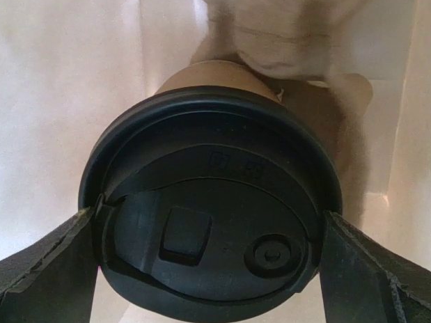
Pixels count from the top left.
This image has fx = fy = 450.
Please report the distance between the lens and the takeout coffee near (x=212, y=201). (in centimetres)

Close to 13.3 cm.

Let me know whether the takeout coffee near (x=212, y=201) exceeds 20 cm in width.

Nope.

